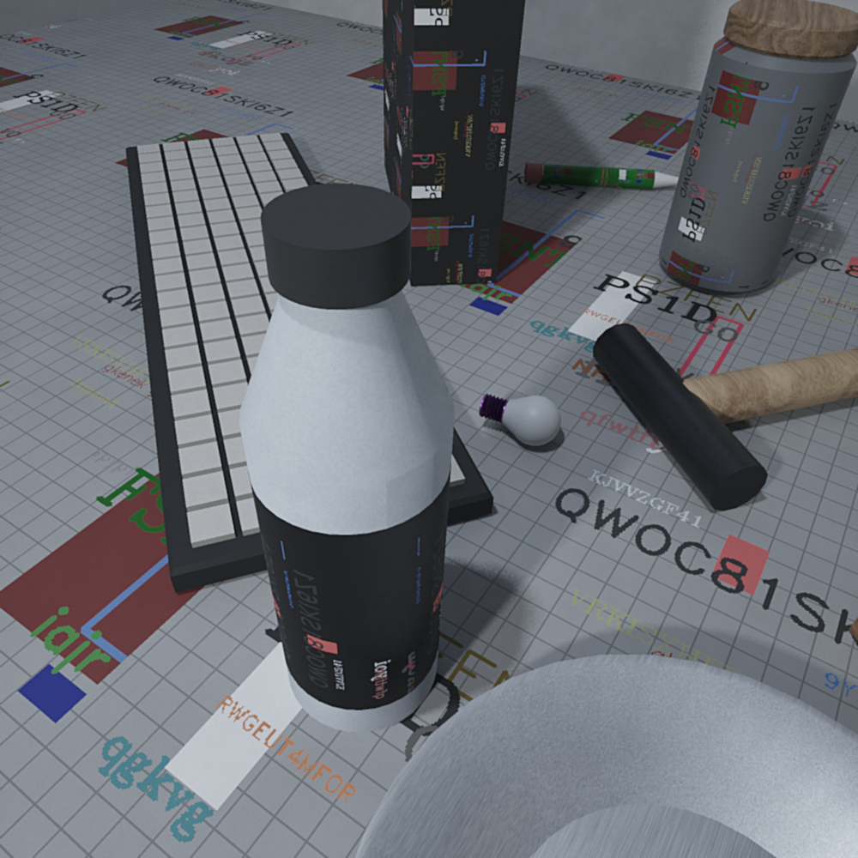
<question>Find the depth of the surface at (335, 199). [cm]</question>
<answer>14.9 cm.</answer>
<question>please estimate depth for the bulb @ (524, 417)
[cm]</question>
<answer>32.8 cm.</answer>
<question>Given 20 cm, is the hammer @ (722, 397) nearer the camera than that?</question>
<answer>Nope.</answer>
<question>For the log: distance between the bulb @ (524, 417) and the bottle @ (349, 457) (cm)?</question>
<answer>18.2 cm.</answer>
<question>How much distance separates the camera from the bottle @ (349, 457) (cm)?</question>
<answer>15.7 cm.</answer>
